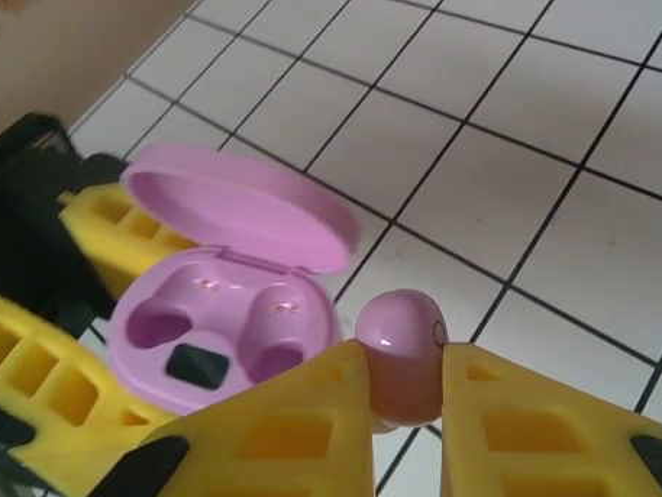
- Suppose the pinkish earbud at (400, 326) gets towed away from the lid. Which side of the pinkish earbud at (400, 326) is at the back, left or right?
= left
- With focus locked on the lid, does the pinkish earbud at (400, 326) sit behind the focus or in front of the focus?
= in front of the focus
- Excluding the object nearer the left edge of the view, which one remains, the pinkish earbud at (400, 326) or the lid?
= the pinkish earbud
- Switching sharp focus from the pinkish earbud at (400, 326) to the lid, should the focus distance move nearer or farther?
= farther
